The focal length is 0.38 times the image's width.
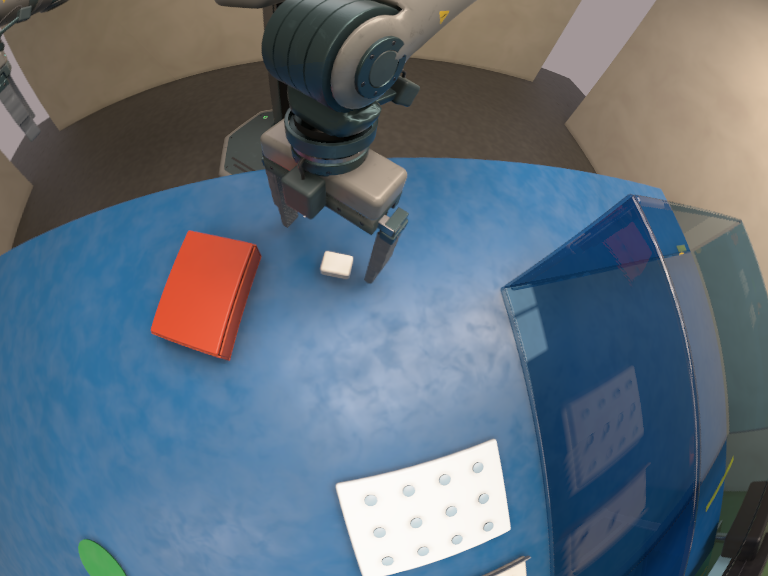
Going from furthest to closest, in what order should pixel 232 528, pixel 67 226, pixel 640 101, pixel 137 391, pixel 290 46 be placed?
pixel 640 101 → pixel 67 226 → pixel 137 391 → pixel 232 528 → pixel 290 46

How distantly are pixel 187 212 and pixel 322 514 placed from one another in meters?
0.48

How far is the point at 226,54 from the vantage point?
4.931 feet

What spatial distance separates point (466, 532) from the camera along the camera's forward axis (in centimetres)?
28.6

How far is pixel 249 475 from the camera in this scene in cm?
28.3

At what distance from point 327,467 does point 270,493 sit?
0.275ft

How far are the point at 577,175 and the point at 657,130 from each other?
175.3 cm

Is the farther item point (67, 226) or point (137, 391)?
point (67, 226)

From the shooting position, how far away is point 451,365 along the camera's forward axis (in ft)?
1.23

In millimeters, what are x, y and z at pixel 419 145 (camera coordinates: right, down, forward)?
(204, -818, 1533)

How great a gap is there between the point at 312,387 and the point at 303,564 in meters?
0.25

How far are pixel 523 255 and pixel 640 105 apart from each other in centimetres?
220.9

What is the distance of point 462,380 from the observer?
370 mm

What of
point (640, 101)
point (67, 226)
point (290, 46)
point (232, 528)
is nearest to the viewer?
point (290, 46)

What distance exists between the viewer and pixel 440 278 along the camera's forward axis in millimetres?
415

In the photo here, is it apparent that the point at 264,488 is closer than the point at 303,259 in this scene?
Yes

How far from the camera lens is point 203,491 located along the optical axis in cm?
26.1

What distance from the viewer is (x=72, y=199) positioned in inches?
41.46

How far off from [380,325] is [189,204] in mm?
362

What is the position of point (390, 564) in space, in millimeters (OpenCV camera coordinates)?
(8, 354, 255)

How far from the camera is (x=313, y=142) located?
0.17 metres

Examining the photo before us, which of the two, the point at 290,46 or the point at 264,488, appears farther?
the point at 264,488

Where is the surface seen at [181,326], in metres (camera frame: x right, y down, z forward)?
(-0.244, 0.046, 0.291)
